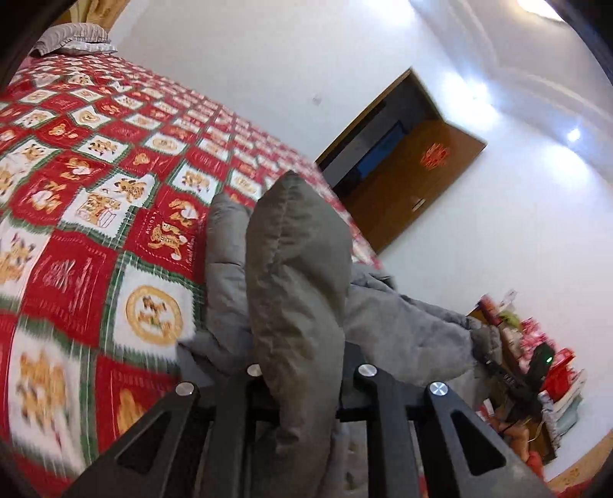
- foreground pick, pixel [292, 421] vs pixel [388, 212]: Pixel [292, 421].
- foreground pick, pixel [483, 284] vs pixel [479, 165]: Pixel [483, 284].
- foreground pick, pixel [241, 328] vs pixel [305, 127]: Pixel [241, 328].
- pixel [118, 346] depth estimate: 0.11 m.
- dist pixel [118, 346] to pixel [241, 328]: 0.09 m.
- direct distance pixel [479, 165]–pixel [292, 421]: 2.49 m.
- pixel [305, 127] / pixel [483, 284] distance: 2.06 m.
